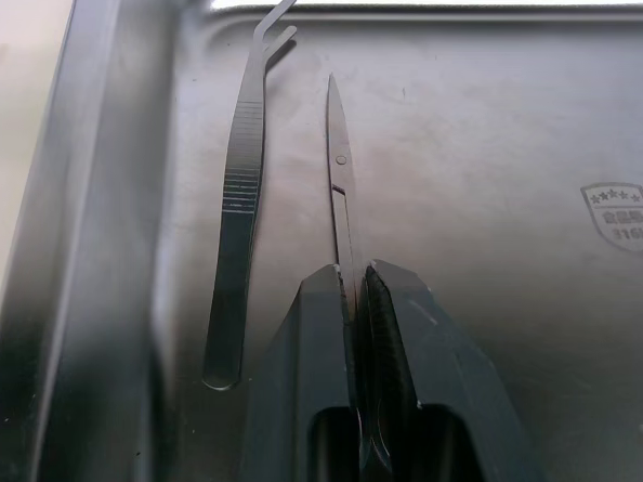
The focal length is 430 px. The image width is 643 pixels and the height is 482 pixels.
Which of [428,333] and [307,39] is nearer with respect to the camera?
[428,333]

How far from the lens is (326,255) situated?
10.7cm

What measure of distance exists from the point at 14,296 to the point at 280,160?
7.1 centimetres

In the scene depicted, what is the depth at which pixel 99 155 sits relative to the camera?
9.8 cm

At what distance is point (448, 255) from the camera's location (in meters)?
0.11

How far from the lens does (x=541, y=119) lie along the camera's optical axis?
13.2 cm

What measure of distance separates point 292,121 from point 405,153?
35 millimetres

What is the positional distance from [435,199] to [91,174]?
0.284ft

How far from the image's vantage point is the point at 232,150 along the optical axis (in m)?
0.12

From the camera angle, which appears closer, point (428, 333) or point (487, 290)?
point (428, 333)

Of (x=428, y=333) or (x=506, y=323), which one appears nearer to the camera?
(x=428, y=333)

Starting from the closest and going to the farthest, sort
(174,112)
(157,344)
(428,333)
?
(428,333)
(157,344)
(174,112)

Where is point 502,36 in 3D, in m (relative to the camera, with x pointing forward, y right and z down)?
(0.146, 0.063, -0.071)

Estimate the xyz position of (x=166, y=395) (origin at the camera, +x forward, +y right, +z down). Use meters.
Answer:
(0.090, -0.033, 0.033)

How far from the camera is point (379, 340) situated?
0.08m

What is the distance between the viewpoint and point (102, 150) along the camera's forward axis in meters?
0.10

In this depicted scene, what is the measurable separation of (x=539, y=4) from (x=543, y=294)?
11.0 cm

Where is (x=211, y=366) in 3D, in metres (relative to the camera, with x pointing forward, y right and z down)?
(0.093, -0.024, 0.027)

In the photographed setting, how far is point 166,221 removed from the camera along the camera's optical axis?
4.29 inches

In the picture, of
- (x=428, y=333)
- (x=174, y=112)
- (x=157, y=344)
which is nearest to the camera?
(x=428, y=333)

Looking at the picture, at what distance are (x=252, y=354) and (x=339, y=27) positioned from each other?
0.369 ft

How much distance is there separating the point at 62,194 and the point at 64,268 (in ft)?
0.06

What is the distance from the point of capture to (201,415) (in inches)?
3.49
